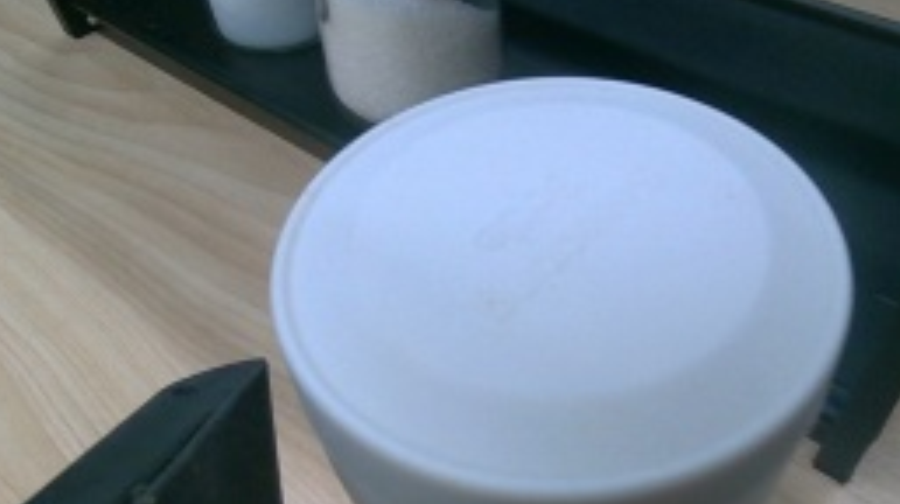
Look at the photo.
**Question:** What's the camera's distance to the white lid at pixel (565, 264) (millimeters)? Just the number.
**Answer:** 68

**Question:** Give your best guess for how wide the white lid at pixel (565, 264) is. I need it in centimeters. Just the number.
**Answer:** 5.0

